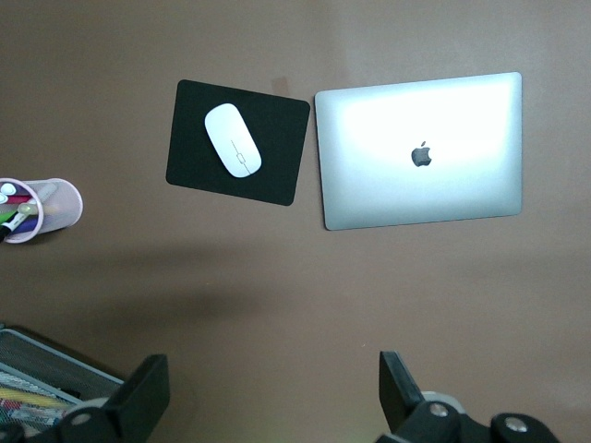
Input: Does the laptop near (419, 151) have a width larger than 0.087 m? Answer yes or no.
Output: yes
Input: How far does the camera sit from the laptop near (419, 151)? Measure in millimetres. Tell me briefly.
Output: The laptop near (419, 151) is at a depth of 537 mm.
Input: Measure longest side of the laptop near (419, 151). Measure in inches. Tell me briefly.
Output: The physical length of the laptop near (419, 151) comes to roughly 11.9 in.
